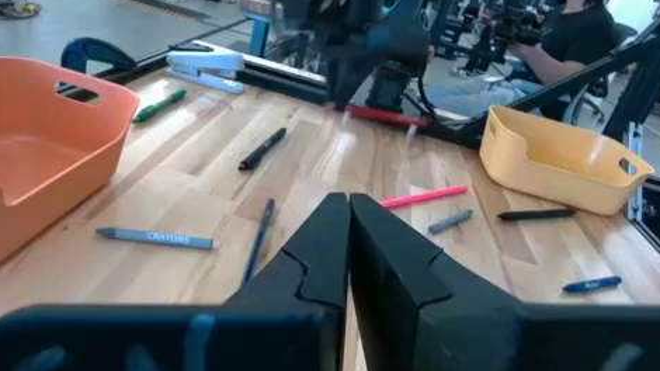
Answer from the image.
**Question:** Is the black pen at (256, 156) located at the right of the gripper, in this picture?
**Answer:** no

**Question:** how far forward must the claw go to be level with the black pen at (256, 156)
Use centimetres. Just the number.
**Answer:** 38.7

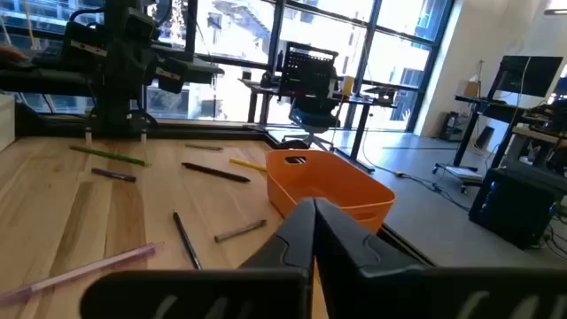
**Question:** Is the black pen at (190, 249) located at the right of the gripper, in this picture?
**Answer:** no

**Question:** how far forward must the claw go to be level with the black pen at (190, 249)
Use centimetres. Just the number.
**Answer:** 19.0

